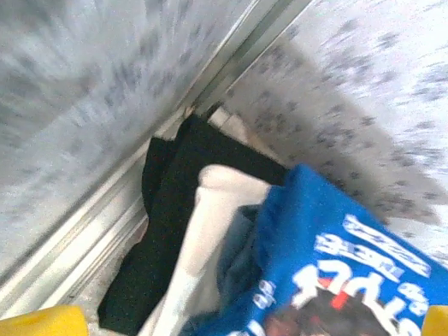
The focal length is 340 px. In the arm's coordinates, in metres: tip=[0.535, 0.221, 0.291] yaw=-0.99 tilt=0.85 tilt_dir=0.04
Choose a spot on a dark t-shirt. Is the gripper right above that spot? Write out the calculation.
Dark t-shirt: pixel (172, 224)
Where the gripper would land: (114, 297)
Offset right in the picture ≈ 0.040 m
Offset up in the picture ≈ 0.067 m
Picture right, in the arm's axes = (cos(yaw), sin(yaw)) = (cos(-0.99), sin(-0.99)) = (0.549, -0.836)
Picture up, in the arm's axes = (-sin(yaw), cos(yaw)) = (0.836, 0.549)
Move = offset right · picture right + offset up · picture up = 0.040 · (0.549, -0.836) + 0.067 · (0.836, 0.549) = (0.078, 0.003) m
Target = tip + move = (0.535, 0.221) + (0.078, 0.003) = (0.613, 0.224) m
Distance to move = √(0.078² + 0.003²) = 0.078 m
Lined up (within 0.02 m)? 0.078 ≥ 0.02, so no
